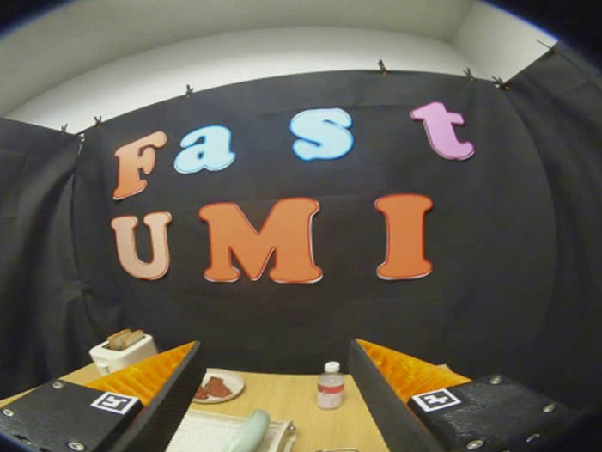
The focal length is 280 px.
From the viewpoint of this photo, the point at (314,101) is 80cm away.
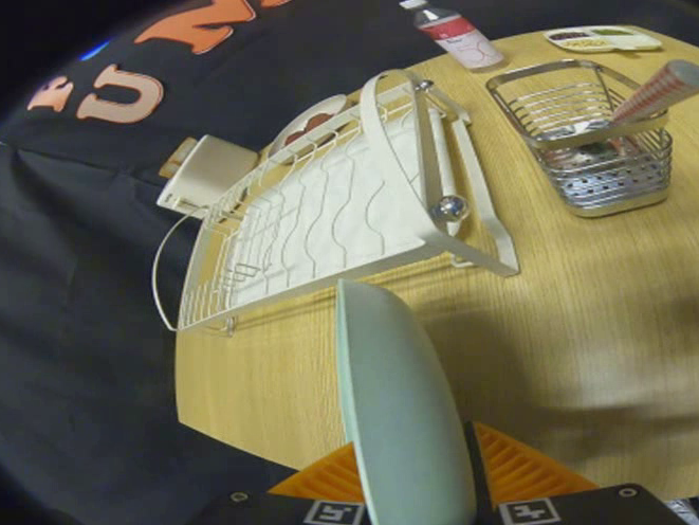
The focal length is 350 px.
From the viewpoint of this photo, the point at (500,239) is 24cm away.
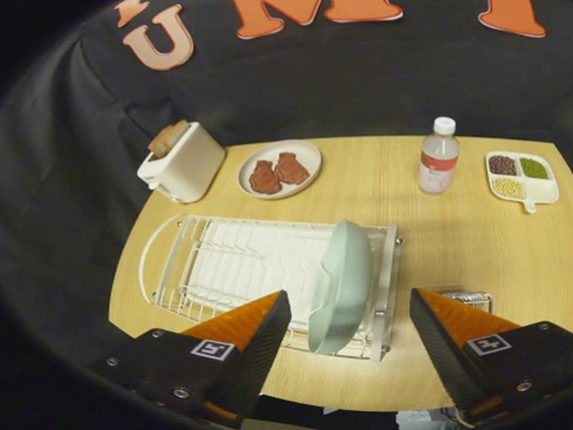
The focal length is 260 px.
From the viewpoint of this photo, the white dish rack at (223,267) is 51cm away.
